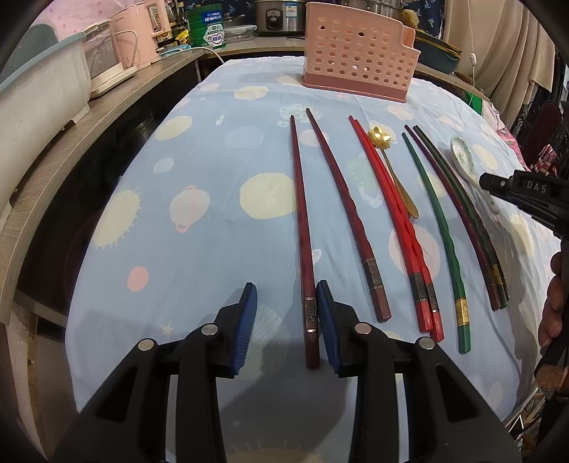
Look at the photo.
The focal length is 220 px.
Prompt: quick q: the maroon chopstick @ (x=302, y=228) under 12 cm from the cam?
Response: no

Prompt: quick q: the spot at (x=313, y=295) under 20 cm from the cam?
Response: yes

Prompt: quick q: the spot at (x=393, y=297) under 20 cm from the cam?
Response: yes

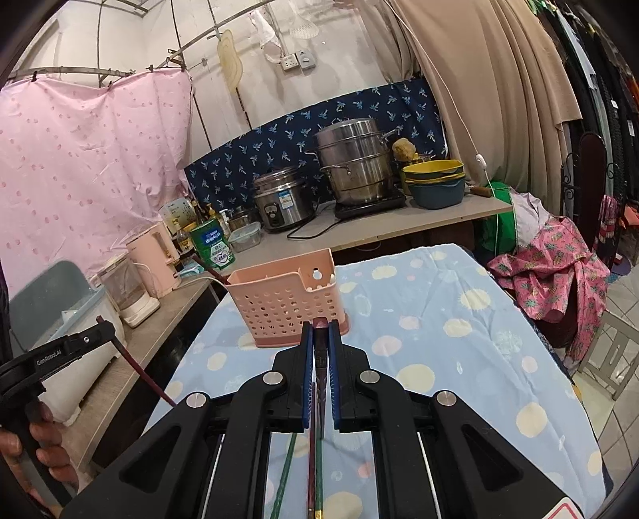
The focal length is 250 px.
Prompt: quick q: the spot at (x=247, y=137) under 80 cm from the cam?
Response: no

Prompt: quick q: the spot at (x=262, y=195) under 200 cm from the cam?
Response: yes

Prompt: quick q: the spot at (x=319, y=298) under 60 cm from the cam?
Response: yes

